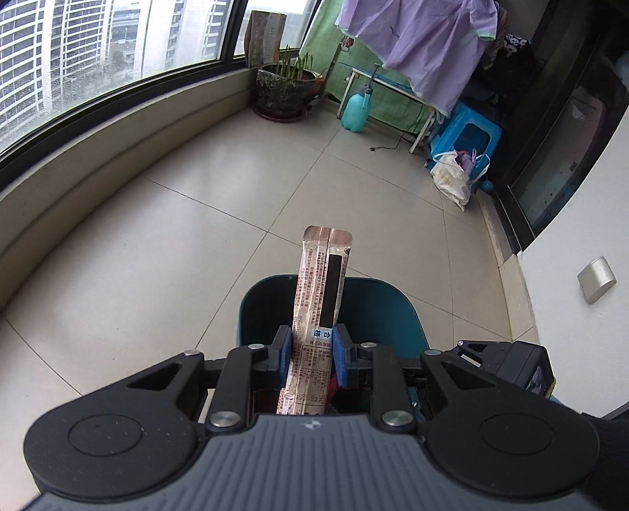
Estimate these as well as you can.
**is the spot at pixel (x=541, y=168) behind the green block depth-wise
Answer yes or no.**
Not in the image

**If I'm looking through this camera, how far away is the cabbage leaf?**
Not in this picture

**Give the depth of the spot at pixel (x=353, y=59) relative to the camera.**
1347 mm

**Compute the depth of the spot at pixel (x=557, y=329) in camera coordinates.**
573 mm

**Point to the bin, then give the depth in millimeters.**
(x=377, y=311), 375 mm

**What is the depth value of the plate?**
Not in this picture

